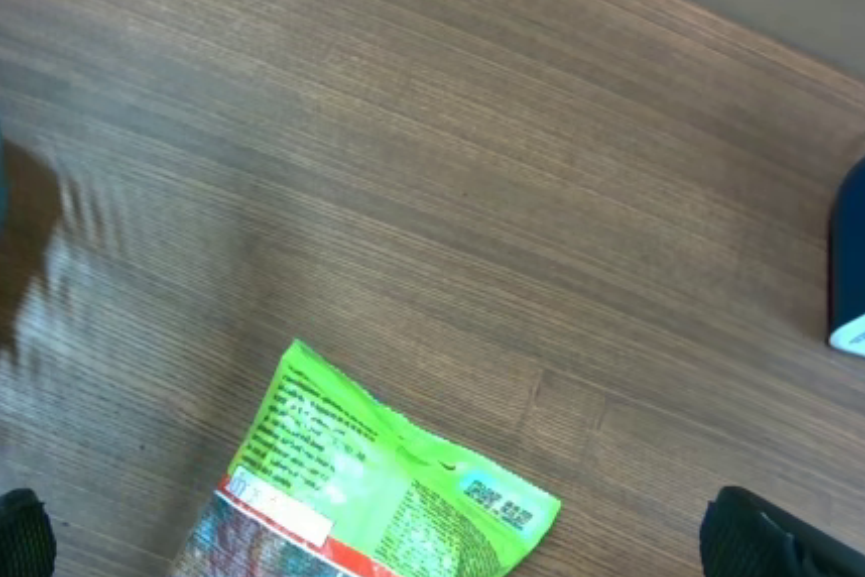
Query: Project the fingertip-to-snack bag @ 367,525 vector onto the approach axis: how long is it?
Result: That'd be 0.130 m.
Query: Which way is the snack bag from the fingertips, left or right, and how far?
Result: 0.004 m left, approximately.
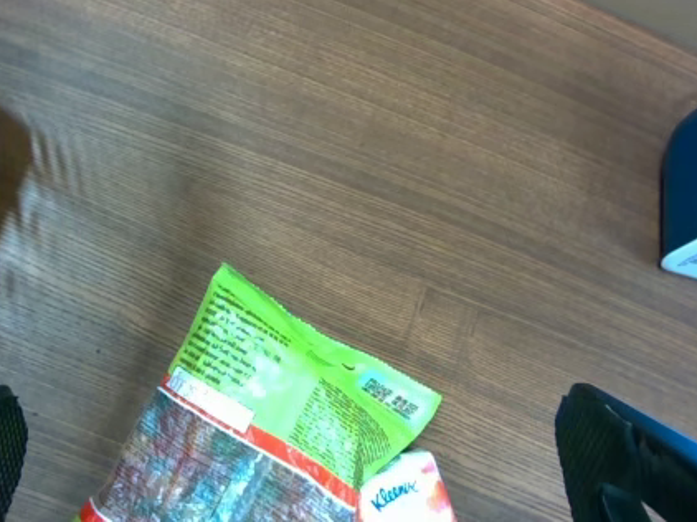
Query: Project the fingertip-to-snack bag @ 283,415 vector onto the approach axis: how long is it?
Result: That'd be 0.130 m.
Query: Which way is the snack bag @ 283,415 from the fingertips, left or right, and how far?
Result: 0.004 m left, approximately.
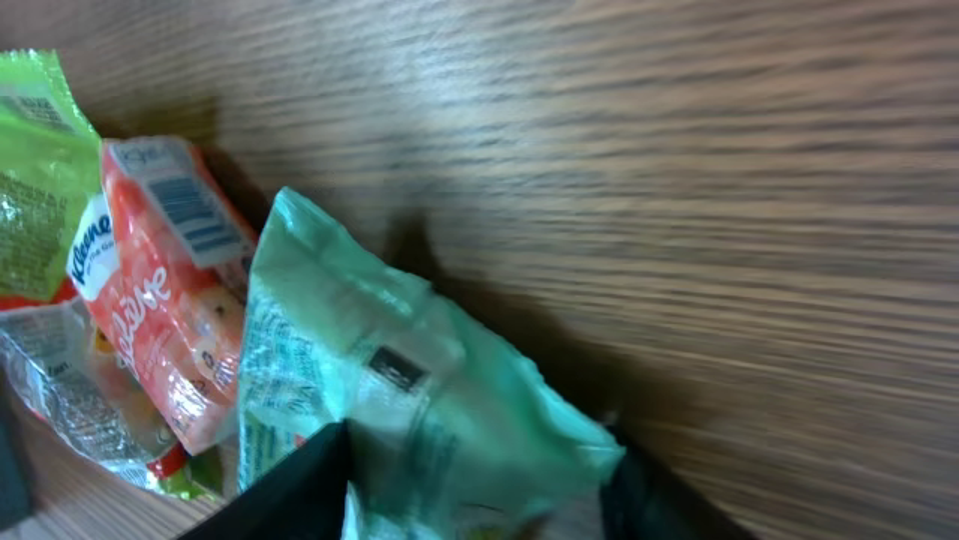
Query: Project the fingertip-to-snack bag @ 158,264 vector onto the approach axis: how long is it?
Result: That'd be 0.033 m.
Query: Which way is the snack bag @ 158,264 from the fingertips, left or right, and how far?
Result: 0.076 m left, approximately.
